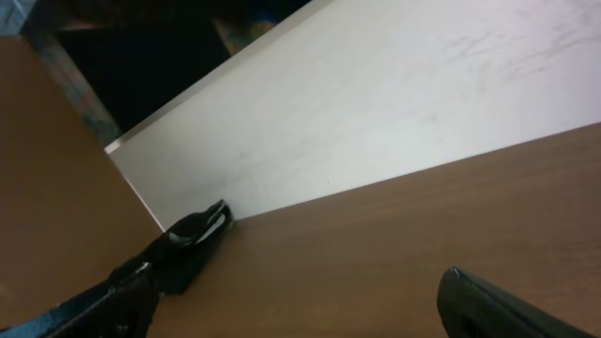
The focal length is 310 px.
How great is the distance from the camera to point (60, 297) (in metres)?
0.768

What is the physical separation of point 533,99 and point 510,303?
556 millimetres

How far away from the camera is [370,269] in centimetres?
42.9

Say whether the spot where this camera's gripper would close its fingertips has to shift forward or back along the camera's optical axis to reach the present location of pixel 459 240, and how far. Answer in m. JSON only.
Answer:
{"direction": "forward", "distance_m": 0.298}

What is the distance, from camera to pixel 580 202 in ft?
1.157

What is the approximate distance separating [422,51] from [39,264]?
0.989 meters

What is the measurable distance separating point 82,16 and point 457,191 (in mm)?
1043

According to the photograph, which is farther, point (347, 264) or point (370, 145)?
point (370, 145)

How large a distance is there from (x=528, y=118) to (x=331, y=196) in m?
0.404

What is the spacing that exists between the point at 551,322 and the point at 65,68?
1.260 meters

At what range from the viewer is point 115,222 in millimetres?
960

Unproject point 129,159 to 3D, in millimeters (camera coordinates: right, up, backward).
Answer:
(-552, 28, -992)

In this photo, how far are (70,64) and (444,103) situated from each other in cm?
108.1

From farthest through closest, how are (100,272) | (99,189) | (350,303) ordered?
1. (99,189)
2. (100,272)
3. (350,303)

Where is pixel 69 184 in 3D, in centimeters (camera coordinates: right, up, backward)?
(-65.8, -4.8, -86.8)

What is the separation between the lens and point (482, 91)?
51.2 cm

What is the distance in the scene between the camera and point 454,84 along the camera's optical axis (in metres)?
0.523

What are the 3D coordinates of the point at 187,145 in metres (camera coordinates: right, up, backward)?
(-0.311, 0.062, -0.857)

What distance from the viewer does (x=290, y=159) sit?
73.6 cm

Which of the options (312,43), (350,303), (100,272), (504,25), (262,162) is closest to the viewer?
(350,303)

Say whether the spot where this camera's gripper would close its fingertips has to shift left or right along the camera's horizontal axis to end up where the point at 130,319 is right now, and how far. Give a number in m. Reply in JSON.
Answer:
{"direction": "left", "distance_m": 0.045}

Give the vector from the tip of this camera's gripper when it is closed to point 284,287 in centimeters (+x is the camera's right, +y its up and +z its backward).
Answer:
(-2.2, -15.8, -39.5)

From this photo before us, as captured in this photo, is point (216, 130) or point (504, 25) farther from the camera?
point (216, 130)

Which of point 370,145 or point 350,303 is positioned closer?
point 350,303

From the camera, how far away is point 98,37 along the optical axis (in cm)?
85.9

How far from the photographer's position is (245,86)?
0.694 metres

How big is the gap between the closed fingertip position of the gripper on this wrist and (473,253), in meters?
0.350
